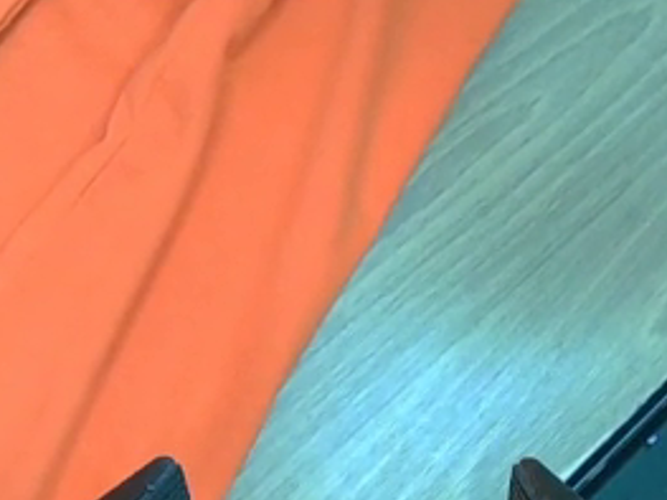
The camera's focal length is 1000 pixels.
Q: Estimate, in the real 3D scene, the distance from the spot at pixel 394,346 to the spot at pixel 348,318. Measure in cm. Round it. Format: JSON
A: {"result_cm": 2}
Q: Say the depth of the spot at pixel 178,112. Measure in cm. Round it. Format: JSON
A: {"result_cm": 33}
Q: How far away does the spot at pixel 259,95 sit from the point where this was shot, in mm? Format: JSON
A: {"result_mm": 337}
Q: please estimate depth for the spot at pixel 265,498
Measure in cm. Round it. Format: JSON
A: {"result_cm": 31}
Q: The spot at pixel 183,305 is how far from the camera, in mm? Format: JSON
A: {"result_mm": 316}
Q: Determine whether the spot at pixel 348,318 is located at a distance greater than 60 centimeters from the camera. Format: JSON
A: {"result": false}
